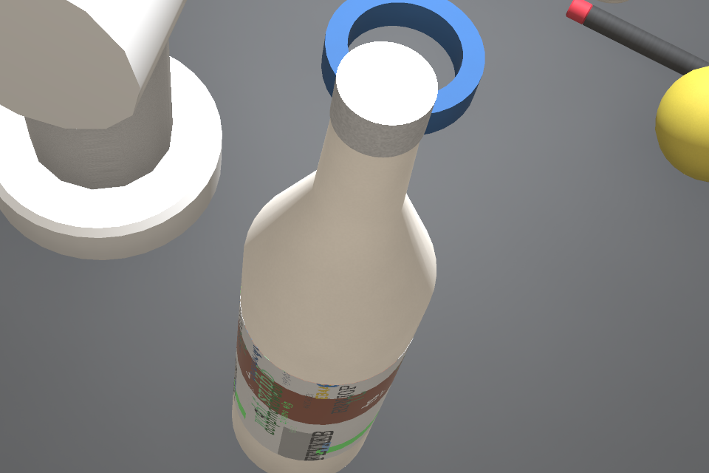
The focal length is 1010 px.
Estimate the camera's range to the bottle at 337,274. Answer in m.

About 0.354m from the camera.

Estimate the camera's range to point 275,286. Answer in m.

About 0.371m from the camera.

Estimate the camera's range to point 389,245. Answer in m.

About 0.351m from the camera.

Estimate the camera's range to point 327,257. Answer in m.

About 0.351m from the camera.

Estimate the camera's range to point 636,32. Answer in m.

About 0.702m from the camera.

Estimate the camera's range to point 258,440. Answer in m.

About 0.504m from the camera.

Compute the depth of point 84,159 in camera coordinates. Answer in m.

Roughly 0.539m from the viewpoint.

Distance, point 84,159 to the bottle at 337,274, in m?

Best guess: 0.237m.

